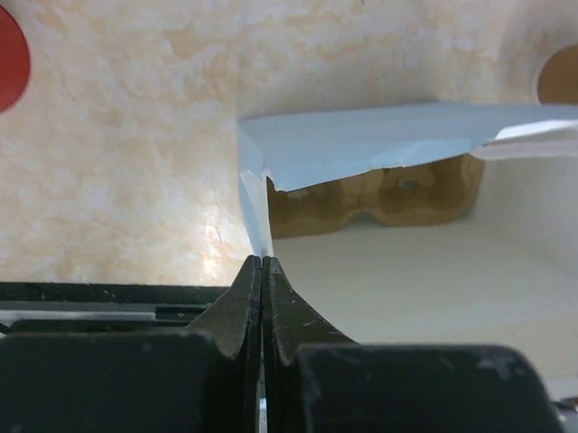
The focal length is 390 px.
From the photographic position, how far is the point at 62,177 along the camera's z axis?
358 mm

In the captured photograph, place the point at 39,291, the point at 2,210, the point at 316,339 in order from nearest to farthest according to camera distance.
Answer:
the point at 316,339 < the point at 2,210 < the point at 39,291

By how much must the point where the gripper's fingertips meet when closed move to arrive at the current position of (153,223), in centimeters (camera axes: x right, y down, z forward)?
(-12.7, -1.3, 23.9)

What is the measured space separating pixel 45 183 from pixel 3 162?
0.041m

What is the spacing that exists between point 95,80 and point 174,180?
0.375ft

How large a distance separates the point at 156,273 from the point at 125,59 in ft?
0.694

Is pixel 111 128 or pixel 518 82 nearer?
pixel 111 128

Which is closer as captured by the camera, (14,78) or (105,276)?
(14,78)

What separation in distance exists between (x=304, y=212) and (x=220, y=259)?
10.6 centimetres

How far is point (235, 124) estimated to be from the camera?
37.4 cm

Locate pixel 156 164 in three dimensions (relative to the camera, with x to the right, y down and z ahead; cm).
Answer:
(-12.9, -5.0, 37.1)

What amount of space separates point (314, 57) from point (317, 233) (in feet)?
0.550

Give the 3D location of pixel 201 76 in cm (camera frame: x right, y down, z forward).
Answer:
(-8.1, -13.0, 35.6)

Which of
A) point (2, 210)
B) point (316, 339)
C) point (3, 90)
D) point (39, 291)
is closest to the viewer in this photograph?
point (316, 339)

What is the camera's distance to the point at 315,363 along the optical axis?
32mm

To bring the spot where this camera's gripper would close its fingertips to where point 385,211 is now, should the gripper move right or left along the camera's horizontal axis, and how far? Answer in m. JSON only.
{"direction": "right", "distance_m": 0.105}

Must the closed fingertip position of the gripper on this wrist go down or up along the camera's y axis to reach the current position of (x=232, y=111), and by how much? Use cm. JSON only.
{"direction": "up", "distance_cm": 12.0}

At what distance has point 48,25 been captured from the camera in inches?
12.61

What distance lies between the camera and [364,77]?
1.258 feet

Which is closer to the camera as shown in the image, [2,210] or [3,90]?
[3,90]

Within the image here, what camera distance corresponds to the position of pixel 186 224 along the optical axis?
0.394 metres

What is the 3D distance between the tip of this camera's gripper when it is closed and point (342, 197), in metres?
0.247

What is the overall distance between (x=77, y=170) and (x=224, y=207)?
146 millimetres

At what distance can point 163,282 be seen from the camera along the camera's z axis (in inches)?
16.08

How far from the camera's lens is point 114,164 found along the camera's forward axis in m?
0.364

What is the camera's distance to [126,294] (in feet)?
1.336

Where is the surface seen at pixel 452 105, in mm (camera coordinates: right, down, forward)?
(165, -112, 406)
